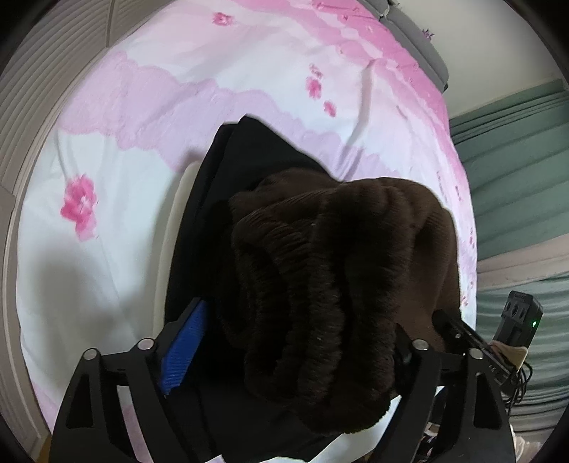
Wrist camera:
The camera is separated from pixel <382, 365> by 6.7 cm.
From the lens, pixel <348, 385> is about 7.1 cm away.
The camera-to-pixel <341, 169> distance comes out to 32.2 cm.
